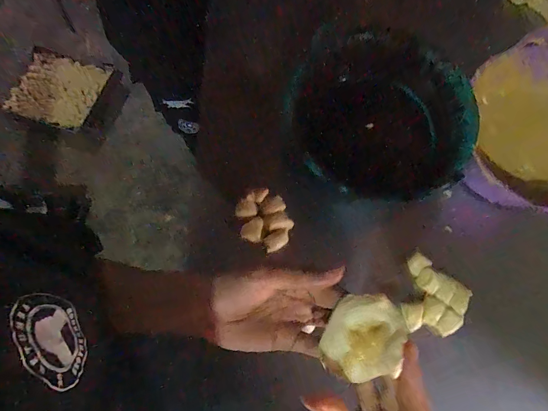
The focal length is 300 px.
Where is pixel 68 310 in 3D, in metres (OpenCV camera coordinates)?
(-0.182, 0.093, 0.269)

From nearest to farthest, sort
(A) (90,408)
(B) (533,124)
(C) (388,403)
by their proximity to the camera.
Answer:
(C) (388,403)
(A) (90,408)
(B) (533,124)

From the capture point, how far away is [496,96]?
56.1cm

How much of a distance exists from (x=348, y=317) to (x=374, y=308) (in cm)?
2.0

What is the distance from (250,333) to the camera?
0.268m

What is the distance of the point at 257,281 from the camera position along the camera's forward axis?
0.243m

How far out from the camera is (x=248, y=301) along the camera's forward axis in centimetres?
24.9

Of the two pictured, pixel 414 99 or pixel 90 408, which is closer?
pixel 90 408

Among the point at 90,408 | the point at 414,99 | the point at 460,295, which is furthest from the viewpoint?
the point at 460,295

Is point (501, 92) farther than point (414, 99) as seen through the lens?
Yes

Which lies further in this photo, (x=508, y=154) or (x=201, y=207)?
(x=508, y=154)

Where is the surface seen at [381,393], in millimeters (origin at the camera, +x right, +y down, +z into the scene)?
(82, 143, 231)

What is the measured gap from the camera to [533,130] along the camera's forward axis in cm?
57.3

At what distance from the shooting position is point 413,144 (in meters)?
0.518

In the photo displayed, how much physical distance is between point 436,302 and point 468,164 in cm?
24.3

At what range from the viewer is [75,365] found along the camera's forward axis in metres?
0.252

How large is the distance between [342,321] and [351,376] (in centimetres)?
3.6

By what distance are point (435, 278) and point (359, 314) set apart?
371 mm

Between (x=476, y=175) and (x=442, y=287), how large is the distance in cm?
20.5

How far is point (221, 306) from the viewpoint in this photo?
0.255 m

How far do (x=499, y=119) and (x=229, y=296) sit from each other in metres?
0.620

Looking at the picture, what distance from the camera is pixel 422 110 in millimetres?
473

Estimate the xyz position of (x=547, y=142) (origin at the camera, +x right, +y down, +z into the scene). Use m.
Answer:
(0.514, -0.119, 0.571)
